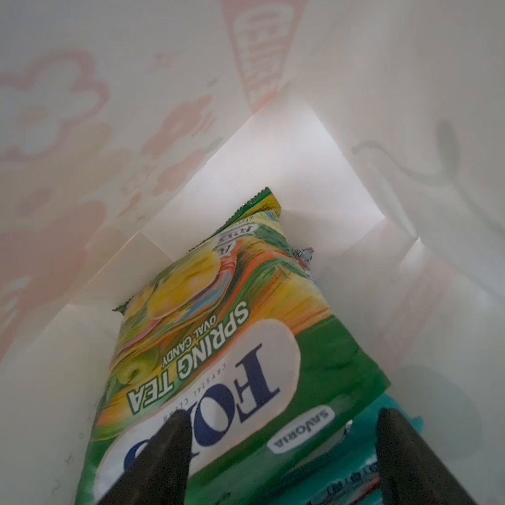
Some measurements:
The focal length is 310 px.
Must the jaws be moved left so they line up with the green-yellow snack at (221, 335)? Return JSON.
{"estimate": true}
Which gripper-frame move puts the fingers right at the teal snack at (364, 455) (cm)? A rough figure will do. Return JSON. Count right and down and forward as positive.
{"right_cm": 3, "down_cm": 1, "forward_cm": 0}
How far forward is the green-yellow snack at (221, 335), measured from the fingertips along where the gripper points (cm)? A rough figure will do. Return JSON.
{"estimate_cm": 5}
